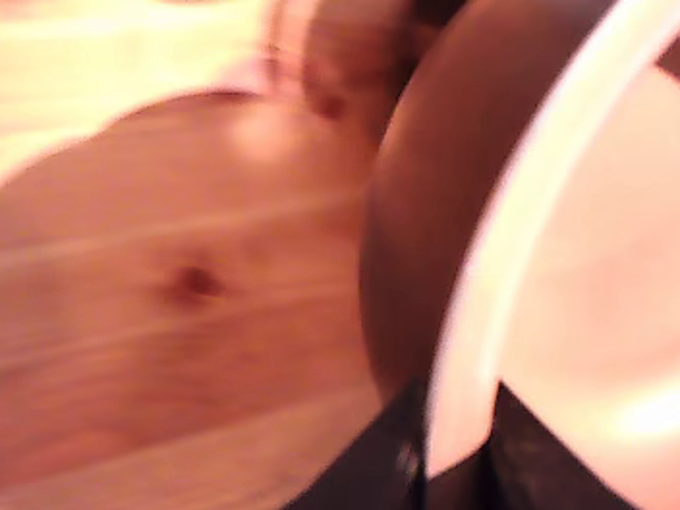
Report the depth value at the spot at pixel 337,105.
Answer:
~419 millimeters.
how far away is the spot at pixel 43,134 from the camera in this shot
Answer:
~379 millimeters.
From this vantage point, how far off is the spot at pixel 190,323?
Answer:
~394 millimeters.
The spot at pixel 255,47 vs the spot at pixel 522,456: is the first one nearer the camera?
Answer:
No.
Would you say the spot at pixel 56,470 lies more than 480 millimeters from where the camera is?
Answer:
No.
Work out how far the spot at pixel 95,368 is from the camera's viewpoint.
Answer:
~382 millimeters.
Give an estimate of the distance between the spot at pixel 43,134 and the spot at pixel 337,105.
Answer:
~131 millimeters.
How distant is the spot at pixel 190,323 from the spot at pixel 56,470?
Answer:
~78 millimeters.
